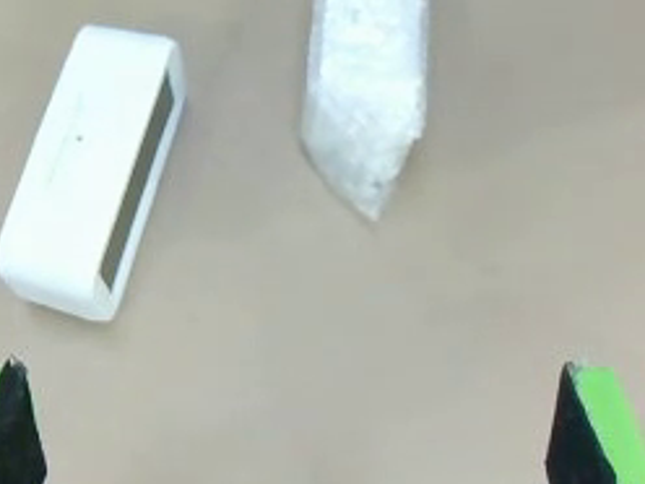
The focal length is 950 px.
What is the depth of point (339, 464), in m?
0.434
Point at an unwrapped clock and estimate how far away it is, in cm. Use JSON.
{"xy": [92, 173], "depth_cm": 42.0}
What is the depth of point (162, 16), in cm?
54.0
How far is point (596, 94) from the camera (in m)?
0.520
